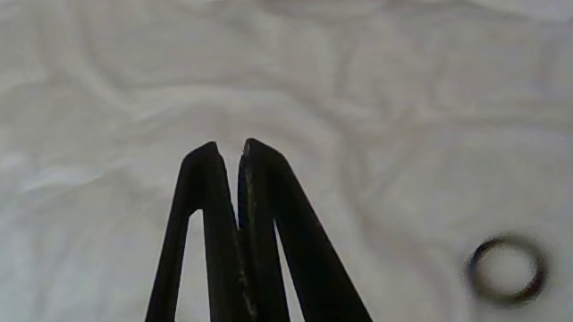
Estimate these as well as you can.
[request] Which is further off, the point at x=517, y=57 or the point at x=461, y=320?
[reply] the point at x=517, y=57
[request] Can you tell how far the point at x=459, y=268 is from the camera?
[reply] 0.516 metres
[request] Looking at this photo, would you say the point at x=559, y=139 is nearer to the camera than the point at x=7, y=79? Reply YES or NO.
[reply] YES
